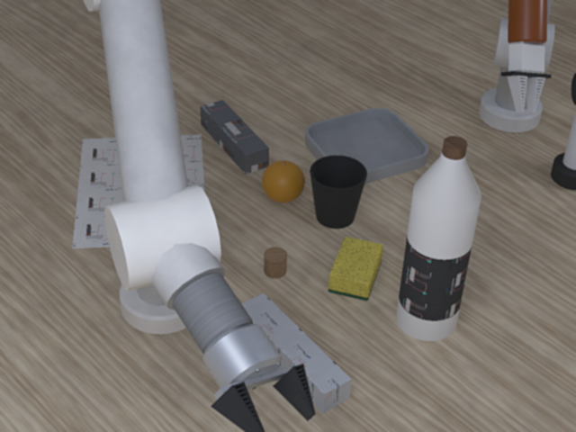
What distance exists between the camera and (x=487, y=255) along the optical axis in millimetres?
1526

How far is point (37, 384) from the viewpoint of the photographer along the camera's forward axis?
129.9cm

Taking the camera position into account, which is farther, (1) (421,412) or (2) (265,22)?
(2) (265,22)

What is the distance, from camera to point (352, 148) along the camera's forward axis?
173.5cm

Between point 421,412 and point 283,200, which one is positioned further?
point 283,200

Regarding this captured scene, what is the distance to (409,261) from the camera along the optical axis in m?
1.317

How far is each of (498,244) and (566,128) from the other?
0.381 m

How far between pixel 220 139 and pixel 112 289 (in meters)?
0.394

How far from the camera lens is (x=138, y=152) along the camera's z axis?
3.384ft

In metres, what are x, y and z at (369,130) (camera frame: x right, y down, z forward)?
(0.149, -0.155, 1.778)

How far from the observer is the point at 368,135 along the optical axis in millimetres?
1767

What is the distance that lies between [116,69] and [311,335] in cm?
50.6

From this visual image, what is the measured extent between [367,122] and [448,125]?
15.1 centimetres

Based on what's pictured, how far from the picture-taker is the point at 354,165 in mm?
1562

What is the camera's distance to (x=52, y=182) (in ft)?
5.380

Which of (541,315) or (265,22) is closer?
(541,315)

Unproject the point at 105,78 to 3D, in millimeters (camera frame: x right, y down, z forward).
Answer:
(-355, -267, 1899)

